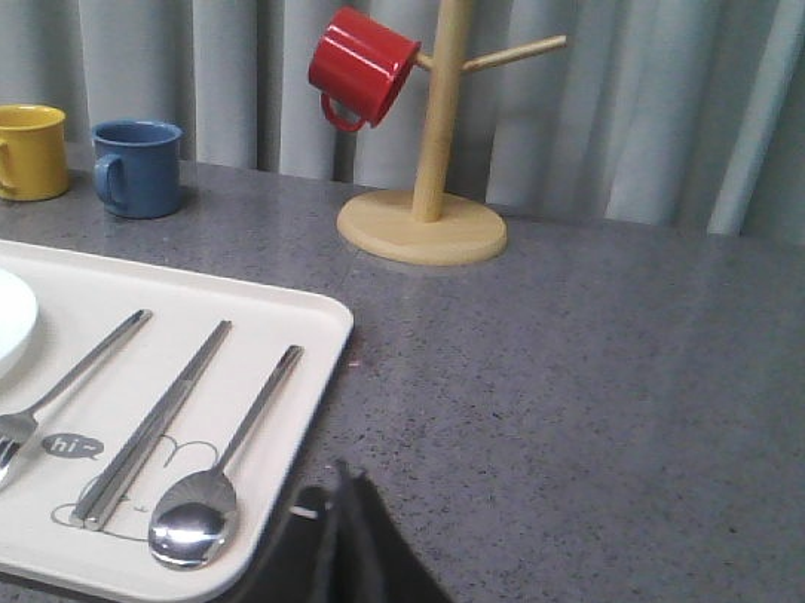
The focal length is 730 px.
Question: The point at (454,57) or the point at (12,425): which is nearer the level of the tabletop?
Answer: the point at (12,425)

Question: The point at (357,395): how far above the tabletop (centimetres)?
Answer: 0.0 cm

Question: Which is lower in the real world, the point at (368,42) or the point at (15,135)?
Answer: the point at (15,135)

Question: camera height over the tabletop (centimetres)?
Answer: 24.7 cm

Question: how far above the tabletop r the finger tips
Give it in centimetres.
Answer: 16.0 cm

